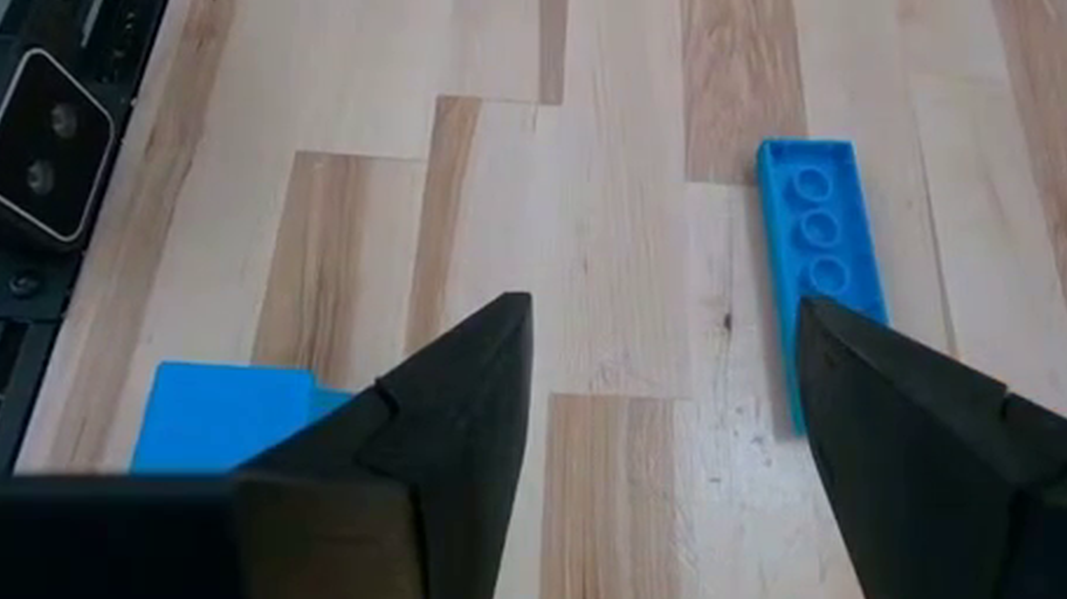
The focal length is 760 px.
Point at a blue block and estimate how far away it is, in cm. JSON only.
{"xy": [820, 249], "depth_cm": 24.6}
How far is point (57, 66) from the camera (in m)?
0.21
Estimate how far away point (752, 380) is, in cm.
23.7
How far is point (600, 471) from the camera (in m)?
0.22
